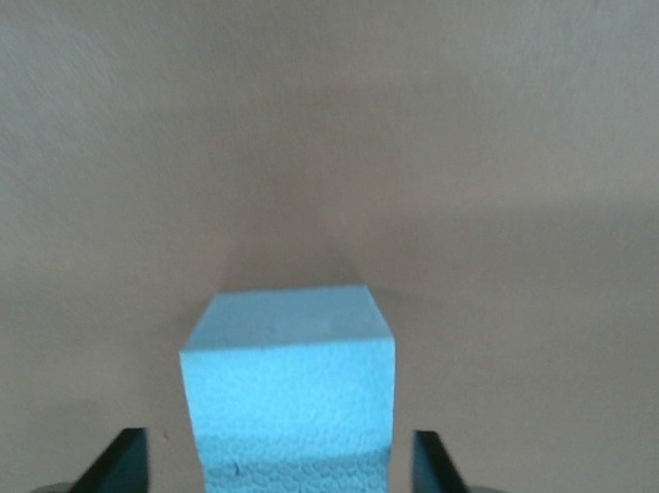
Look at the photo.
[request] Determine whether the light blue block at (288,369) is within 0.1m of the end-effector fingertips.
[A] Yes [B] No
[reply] A
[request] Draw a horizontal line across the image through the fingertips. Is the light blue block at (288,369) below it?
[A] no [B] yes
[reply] A
